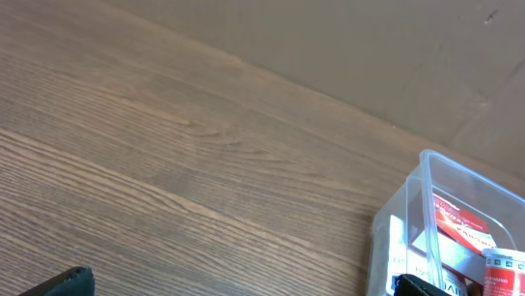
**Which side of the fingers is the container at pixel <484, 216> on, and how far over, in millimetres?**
Right 252 mm.

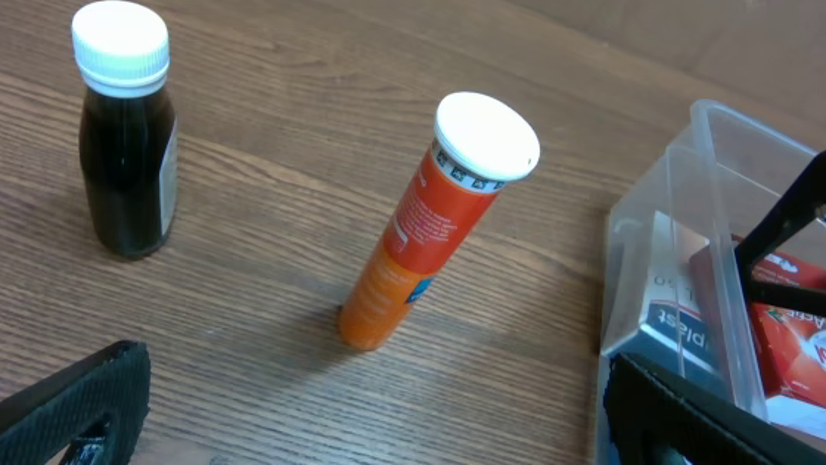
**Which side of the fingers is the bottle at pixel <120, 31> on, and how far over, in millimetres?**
Left 84 mm.

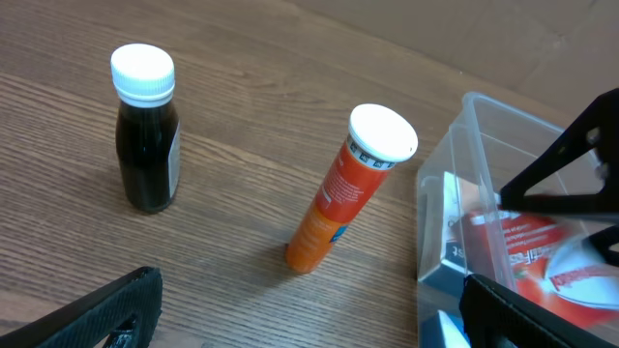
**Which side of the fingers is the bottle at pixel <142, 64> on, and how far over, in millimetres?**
Left 84 mm.

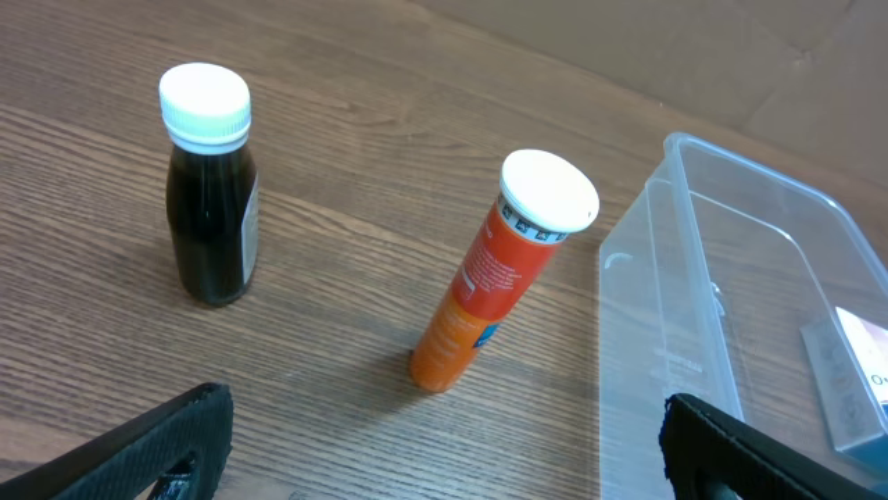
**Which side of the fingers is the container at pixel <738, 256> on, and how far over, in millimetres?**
Right 223 mm.

